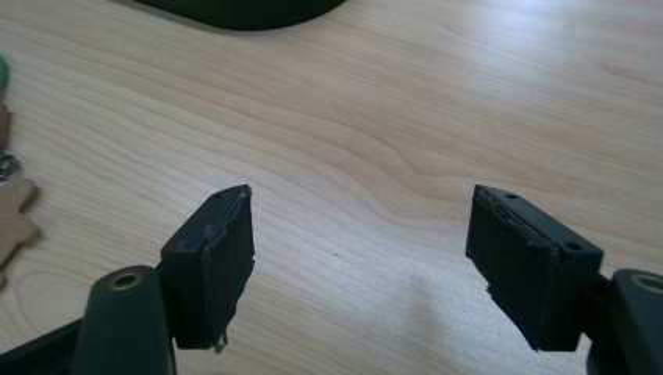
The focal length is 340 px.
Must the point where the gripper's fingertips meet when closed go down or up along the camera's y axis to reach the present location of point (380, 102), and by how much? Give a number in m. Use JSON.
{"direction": "up", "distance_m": 0.054}

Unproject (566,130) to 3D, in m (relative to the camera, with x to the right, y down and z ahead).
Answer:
(0.120, -0.029, 0.172)

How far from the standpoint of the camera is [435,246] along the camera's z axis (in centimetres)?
14.8

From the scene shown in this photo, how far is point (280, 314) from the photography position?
13.9 centimetres

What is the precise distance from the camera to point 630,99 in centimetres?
17.9

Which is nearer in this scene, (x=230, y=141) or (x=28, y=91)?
(x=230, y=141)

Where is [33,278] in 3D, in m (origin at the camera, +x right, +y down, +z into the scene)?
(-0.134, 0.042, 0.153)

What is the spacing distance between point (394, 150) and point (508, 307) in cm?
10.3

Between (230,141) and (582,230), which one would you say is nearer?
(582,230)

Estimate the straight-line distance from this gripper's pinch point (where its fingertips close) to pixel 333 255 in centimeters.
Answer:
4.4

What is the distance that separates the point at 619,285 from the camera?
6.1 centimetres

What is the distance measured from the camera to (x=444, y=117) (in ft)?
0.59

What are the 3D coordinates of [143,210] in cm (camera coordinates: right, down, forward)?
(-9.2, 1.1, 16.6)

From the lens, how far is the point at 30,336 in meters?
0.14

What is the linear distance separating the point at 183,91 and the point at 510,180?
7.32 inches

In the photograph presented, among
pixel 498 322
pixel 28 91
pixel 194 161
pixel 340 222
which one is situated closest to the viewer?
pixel 498 322

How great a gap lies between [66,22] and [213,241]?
10.63 inches

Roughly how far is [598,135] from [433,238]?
0.10 m

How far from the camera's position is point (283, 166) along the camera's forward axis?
0.17m

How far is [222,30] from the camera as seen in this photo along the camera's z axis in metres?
0.23

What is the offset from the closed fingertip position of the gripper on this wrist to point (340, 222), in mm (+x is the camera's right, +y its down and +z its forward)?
(-5, 10, 44)

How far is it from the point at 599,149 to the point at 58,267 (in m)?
0.26

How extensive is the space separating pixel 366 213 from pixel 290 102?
0.262 feet

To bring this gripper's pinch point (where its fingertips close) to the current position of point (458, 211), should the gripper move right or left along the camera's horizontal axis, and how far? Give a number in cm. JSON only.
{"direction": "right", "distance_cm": 5.0}

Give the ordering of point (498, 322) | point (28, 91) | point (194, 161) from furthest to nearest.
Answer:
point (28, 91) → point (194, 161) → point (498, 322)

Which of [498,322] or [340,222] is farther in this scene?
[340,222]

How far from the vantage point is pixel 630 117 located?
0.568 ft
